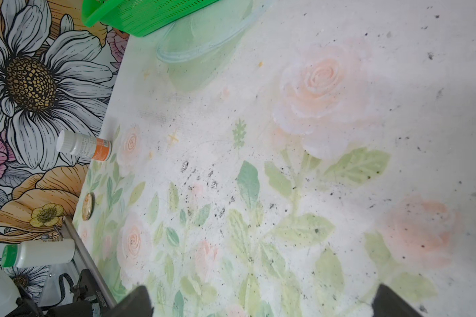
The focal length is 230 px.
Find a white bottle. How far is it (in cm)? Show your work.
Location: (35, 253)
Edge pixels: (36, 240), (39, 265)
Apparent span = √((39 - 36)² + (265 - 240)²) = 25 px
Real span ≈ 5.1 cm
Depth = focal length × real span / apparent span = 230 × 5.1 / 25 = 46.9 cm
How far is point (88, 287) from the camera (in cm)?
42.6
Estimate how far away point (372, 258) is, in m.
0.17
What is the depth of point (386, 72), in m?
0.19
